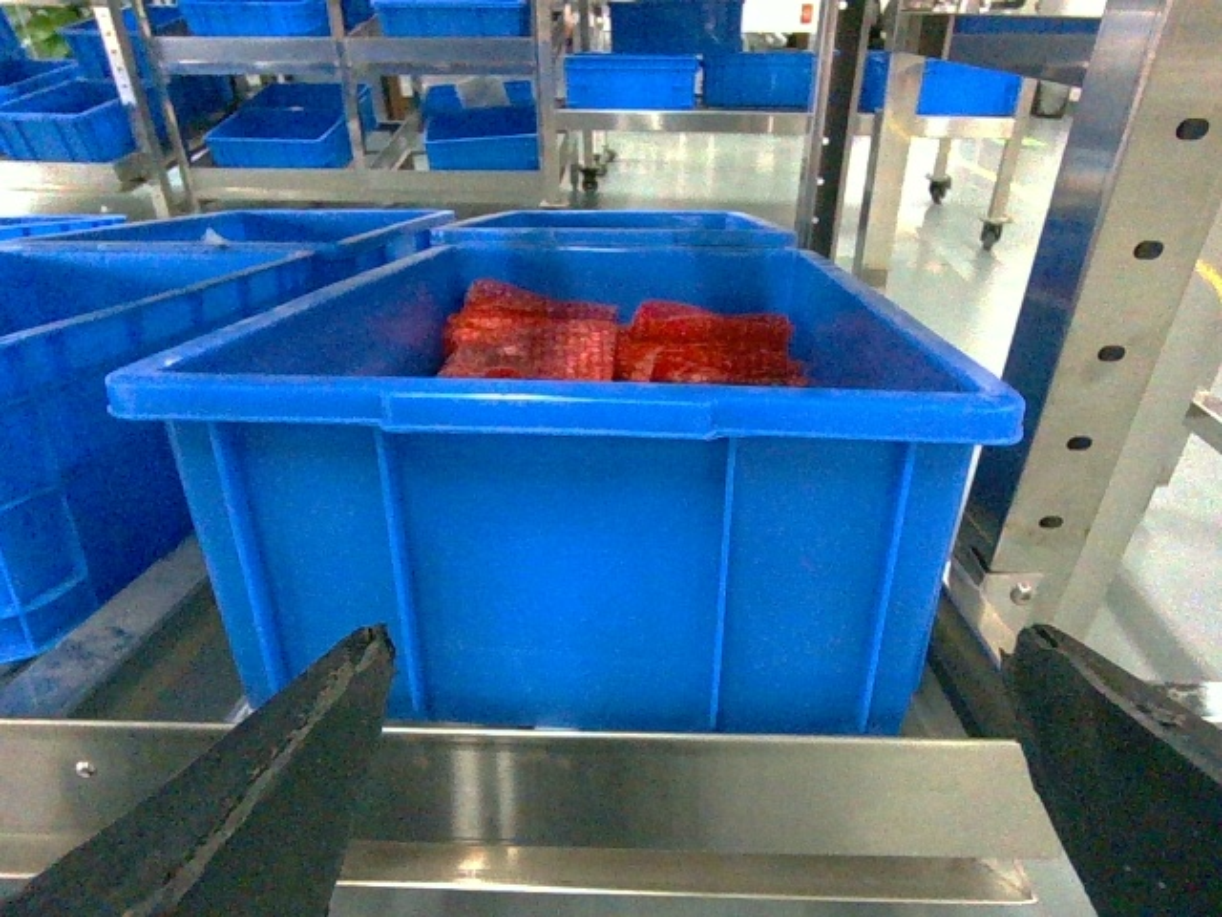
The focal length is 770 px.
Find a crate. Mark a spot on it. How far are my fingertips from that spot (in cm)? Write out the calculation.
Where the fingertips would meet: pixel (690, 649), depth ≈ 10.1 cm
Crate: pixel (571, 537), depth ≈ 30.4 cm
Ahead = object depth - fingertip depth = 30.4 - 10.1 = 20.3 cm
Right of the fingertips ≈ -2.9 cm
Down from the fingertips ≈ 0.2 cm
Total distance = √(ahead² + right² + down²) = √(20.3² + (-2.9)² + 0.2²) = 20.5 cm
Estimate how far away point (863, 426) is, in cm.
27.0
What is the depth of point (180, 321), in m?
0.497
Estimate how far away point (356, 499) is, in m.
0.303
